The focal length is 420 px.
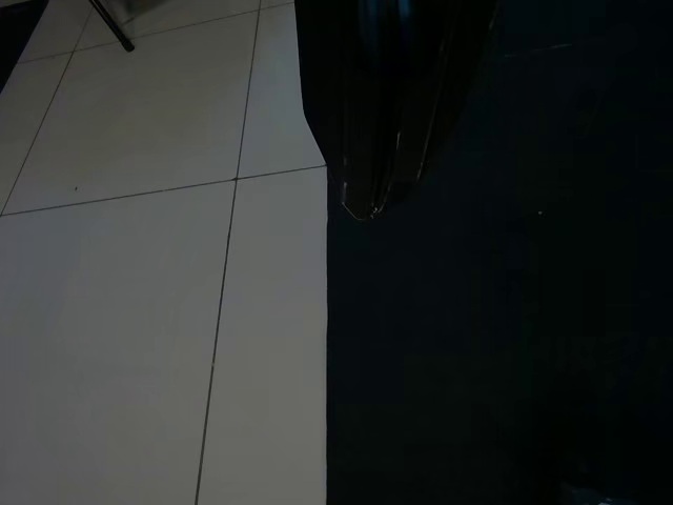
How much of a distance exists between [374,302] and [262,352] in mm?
207

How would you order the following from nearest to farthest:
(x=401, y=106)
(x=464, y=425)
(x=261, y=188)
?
1. (x=401, y=106)
2. (x=464, y=425)
3. (x=261, y=188)

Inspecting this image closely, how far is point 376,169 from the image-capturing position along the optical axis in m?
0.08

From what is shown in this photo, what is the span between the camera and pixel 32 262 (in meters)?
0.89

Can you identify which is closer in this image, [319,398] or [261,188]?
[319,398]

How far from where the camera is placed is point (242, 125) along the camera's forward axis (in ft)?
3.14

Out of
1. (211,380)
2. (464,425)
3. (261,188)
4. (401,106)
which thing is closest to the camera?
(401,106)

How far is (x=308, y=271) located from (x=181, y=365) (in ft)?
0.90

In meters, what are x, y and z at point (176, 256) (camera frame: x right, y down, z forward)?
(-0.321, -0.008, 0.831)

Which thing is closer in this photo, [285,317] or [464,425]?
[464,425]

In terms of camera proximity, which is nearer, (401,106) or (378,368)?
(401,106)

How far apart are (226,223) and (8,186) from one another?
62.9 cm

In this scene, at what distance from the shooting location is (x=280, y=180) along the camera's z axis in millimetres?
862

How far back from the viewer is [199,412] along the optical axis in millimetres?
674

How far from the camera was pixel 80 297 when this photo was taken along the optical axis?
2.727 ft

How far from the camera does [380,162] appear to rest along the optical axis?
0.08m

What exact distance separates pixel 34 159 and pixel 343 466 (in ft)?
3.51

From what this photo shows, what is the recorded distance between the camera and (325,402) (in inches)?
24.79

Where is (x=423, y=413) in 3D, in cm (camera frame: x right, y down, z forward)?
(12.2, 21.6, 58.3)

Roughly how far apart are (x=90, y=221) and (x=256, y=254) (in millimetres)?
415

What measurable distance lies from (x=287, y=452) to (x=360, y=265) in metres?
0.31

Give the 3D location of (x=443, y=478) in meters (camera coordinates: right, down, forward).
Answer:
(0.140, 0.286, 0.543)

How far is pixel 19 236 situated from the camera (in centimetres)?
93.7
